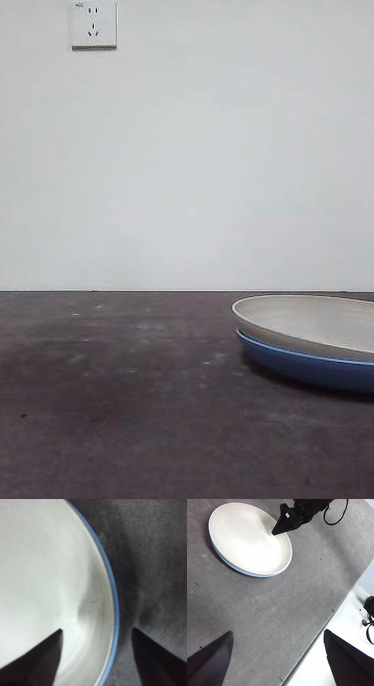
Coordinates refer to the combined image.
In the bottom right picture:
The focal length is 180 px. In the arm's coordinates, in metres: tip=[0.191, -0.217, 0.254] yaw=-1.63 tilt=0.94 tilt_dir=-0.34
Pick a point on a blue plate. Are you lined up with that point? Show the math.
Blue plate: at (235, 568)
Going straight down, the gripper lands at: (233, 673)
Gap right in the picture ≈ -0.025 m
Gap up in the picture ≈ 0.204 m
Picture right, in the arm's axes = (cos(yaw), sin(yaw)) = (cos(-1.63), sin(-1.63)) = (-0.059, -0.998)
Picture up, in the arm's axes = (-sin(yaw), cos(yaw)) = (0.998, -0.059)
Move = gap right · picture right + gap up · picture up = -0.025 · (-0.059, -0.998) + 0.204 · (0.998, -0.059) = (0.205, 0.013) m
New position = tip + move = (0.191, -0.217) + (0.205, 0.013) = (0.396, -0.204) m
Length of the move = √(0.205² + 0.013²) = 0.205 m
Lined up (within 0.02 m)? 0.205 ≥ 0.02, so no
